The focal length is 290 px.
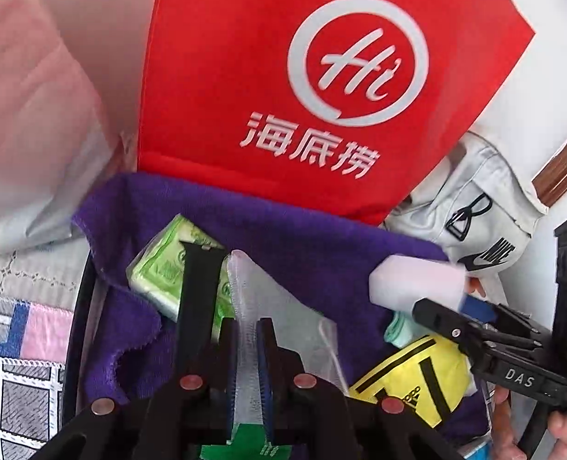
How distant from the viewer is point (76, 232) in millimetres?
159

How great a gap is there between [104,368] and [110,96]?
8.71 inches

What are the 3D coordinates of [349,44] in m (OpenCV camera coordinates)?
(0.038, -0.099, 0.125)

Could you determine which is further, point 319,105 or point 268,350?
point 319,105

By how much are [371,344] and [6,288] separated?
0.280 metres

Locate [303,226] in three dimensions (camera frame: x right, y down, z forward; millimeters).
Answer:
(16, -3, 224)

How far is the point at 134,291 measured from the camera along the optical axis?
0.146 meters

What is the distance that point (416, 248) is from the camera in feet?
0.899

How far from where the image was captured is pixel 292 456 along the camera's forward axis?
0.138 meters

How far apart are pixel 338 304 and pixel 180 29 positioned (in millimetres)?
220

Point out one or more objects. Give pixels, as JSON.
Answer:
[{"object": "clear plastic sachet", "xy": [277, 322]}]

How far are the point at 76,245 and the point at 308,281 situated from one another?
0.180 m

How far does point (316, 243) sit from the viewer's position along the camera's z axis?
236mm

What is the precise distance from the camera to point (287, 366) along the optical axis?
86mm

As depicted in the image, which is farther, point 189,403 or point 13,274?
point 13,274

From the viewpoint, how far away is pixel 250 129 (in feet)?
0.546

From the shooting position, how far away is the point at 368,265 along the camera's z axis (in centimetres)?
26.0

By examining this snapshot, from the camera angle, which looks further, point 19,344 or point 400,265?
point 400,265
